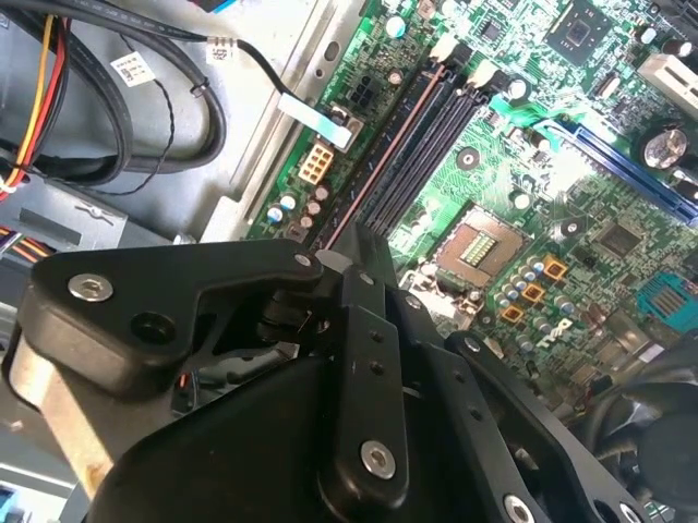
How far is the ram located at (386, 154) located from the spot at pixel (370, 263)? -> My estimate is 6.8 centimeters.
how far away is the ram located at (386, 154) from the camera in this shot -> 18.6 centimeters or so.
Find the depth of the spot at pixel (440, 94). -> 20.2 centimeters or so.
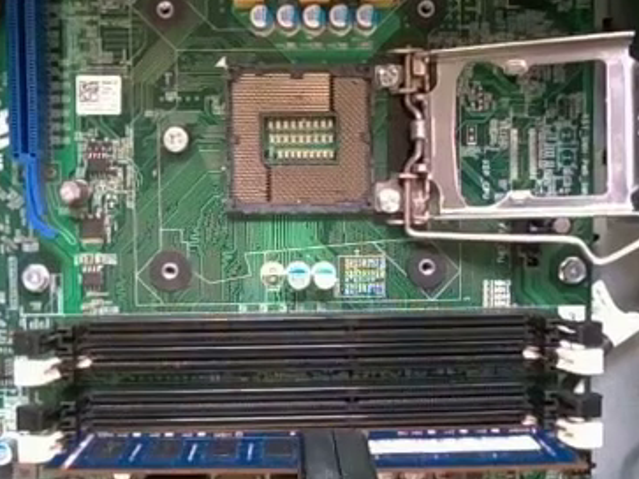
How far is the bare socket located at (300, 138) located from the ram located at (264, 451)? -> My estimate is 8.8 centimeters.
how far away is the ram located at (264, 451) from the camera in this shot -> 18.5 centimeters or so.
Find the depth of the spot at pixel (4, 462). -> 19.7 centimeters or so.
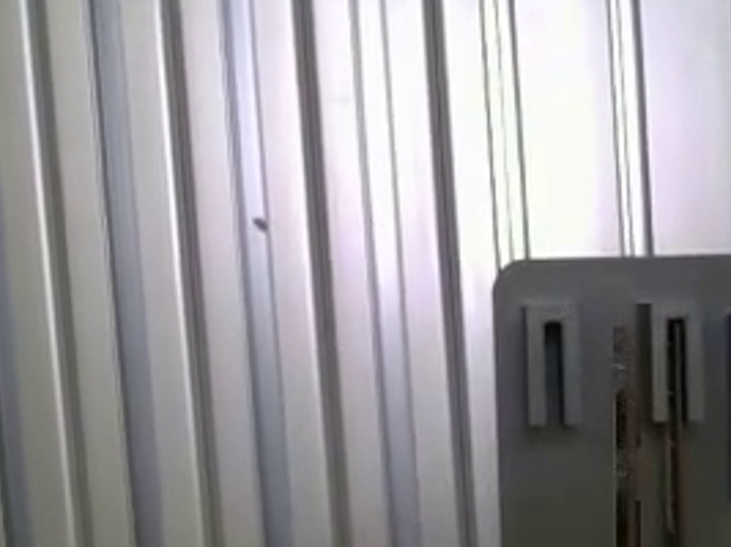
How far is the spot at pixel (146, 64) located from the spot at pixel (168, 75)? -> My estimate is 0.7 centimeters.
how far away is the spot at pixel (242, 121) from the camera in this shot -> 34.7 centimeters or so.
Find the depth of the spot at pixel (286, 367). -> 34.1 centimeters or so.
